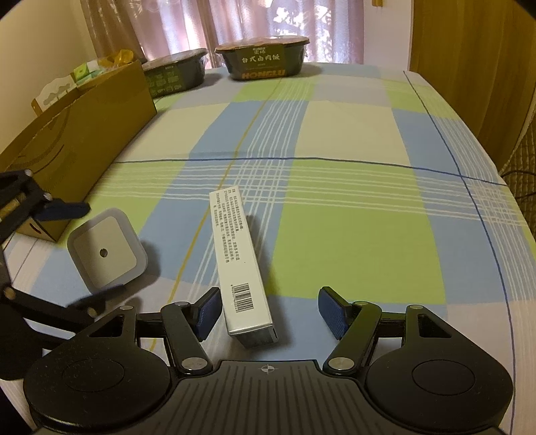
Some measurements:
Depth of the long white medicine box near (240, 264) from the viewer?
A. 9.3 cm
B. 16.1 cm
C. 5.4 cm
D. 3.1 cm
B. 16.1 cm
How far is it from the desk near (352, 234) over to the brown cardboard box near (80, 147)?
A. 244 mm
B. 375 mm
B. 375 mm
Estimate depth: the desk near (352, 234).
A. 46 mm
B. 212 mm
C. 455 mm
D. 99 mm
B. 212 mm
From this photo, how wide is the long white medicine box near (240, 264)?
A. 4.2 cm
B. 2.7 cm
B. 2.7 cm
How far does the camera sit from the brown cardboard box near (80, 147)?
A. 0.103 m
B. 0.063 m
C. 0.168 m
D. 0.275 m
D. 0.275 m
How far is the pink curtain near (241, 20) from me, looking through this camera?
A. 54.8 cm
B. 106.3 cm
B. 106.3 cm
